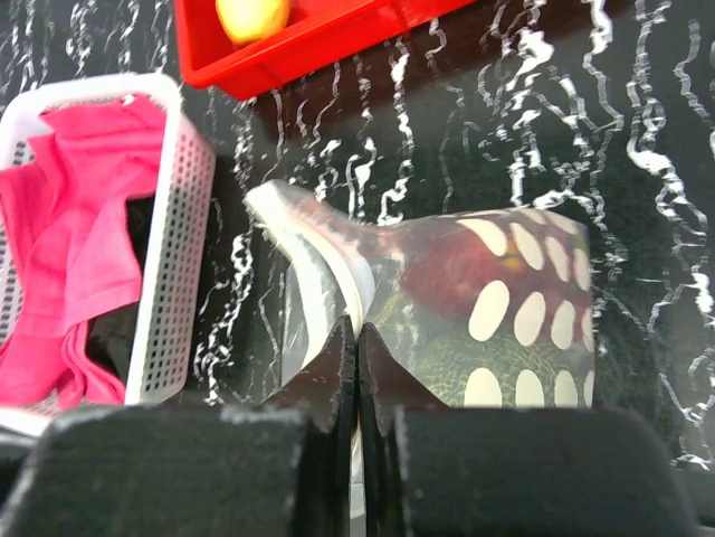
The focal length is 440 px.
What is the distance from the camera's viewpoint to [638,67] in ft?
1.16

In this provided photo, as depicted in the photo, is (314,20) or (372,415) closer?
(372,415)

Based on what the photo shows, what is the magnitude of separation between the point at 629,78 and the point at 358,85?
24.4 centimetres

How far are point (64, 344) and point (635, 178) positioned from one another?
536 mm

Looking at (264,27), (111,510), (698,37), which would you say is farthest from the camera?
(264,27)

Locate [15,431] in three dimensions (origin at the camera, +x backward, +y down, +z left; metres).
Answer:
(-0.535, 0.195, 0.429)

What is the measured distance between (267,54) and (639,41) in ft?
1.05

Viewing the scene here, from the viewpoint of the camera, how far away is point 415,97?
422 mm

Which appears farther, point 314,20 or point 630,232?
point 314,20

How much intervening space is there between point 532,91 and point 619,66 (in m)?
0.07

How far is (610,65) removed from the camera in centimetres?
36.1

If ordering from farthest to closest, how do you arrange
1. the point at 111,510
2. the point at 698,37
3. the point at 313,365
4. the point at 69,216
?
the point at 69,216 → the point at 698,37 → the point at 313,365 → the point at 111,510

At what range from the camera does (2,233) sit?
0.49 metres

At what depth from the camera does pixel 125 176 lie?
1.536ft

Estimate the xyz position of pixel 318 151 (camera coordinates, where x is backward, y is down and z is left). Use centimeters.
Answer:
(-45.5, -12.6, 4.5)

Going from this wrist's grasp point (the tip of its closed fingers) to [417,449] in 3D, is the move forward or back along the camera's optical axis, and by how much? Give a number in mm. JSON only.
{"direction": "back", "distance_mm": 117}

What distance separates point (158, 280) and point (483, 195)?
0.993ft

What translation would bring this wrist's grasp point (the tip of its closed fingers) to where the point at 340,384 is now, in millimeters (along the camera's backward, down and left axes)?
(59, 4, 3)

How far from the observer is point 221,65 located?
0.42m

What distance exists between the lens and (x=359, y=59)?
0.45m

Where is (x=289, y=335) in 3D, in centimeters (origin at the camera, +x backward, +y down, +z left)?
(-43.8, 6.2, 7.2)

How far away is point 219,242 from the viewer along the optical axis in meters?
0.49

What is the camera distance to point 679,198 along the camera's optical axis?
331mm

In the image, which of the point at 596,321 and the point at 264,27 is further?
the point at 264,27

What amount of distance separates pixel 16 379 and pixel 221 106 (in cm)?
36.5

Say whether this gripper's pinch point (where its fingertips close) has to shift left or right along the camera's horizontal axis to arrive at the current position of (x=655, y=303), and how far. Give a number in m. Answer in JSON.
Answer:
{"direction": "right", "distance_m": 0.225}

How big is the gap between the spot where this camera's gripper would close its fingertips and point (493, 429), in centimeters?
11.7
